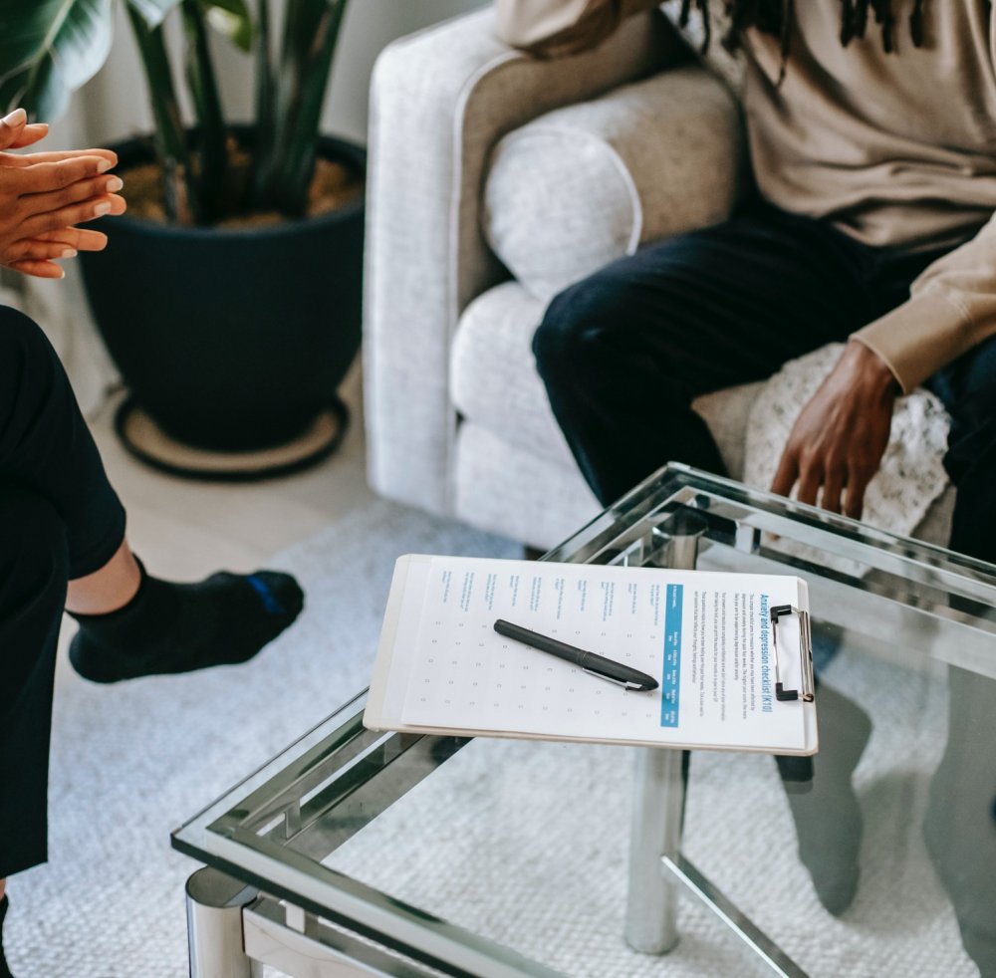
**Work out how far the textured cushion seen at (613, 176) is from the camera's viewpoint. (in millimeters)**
Roughly 2280 mm

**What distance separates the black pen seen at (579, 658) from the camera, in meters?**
Roughly 1.560 m

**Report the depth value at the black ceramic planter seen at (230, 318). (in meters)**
Roughly 2.628 m

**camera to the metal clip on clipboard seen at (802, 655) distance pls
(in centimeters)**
Roughly 157.6 cm

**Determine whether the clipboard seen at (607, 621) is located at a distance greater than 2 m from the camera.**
Nope

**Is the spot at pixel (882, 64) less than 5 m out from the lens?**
Yep

